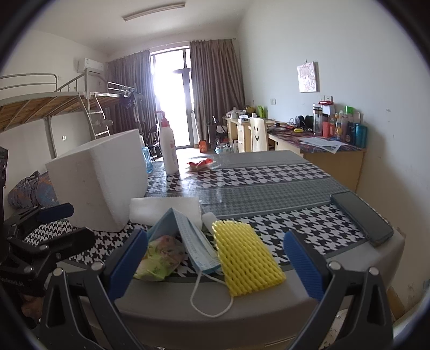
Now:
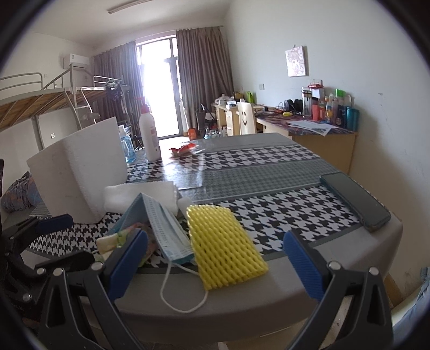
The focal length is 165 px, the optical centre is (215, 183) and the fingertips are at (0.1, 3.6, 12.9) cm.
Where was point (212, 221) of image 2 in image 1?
[237, 236]
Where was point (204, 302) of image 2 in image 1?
[230, 307]
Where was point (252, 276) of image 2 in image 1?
[272, 284]
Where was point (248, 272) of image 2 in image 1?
[269, 281]
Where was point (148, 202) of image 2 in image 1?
[178, 216]
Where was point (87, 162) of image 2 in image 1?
[112, 173]
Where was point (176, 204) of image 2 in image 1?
[201, 219]
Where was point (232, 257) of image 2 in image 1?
[256, 268]
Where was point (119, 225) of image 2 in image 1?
[149, 237]
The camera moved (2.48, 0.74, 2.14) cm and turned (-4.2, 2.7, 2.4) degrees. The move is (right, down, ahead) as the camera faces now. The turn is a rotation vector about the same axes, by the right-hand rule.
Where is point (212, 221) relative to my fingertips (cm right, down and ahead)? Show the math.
In image 1: (237, 236)
Lens distortion: small
With the camera's turn undone = (237, 236) rotated by (4.2, -2.7, -2.4) degrees = (231, 222)
Disparity in x = 231 - 212 = 19 px
Pixels from centre = 231 - 215 = 16 px
Depth = (focal length * move right - pixels from centre * move ahead) / disparity = (165 * 2.48 - 16 * 2.14) / 19 = (409.2 - 34.24) / 19 = 374.96 / 19 = 19.7 cm
Right of the camera = (x - centre x) * depth / focal length = (212 - 215) * 19.7 / 165 = -0.4 cm
Down from the camera = (y - centre y) * depth / focal length = (221 - 183) * 19.7 / 165 = 4.5 cm
Offset = (right, down, depth) - fingertips = (-0.4, 4.5, 19.7) - (0.1, 3.6, 12.9) = (-0.5, 0.9, 6.8) cm
Would closing now pinch that exact spot? no
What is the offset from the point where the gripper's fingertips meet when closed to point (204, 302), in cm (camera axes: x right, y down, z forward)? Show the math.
In image 1: (230, 307)
Lens distortion: too large to triangulate
Depth ~ 12.9 cm
Right of the camera ~ -1.0 cm
Down from the camera ~ 11.5 cm
Offset = (right, down, depth) - fingertips = (-1.0, 11.5, 12.9) - (0.1, 3.6, 12.9) = (-1.1, 7.9, 0.0) cm
Would closing now pinch that exact spot? no
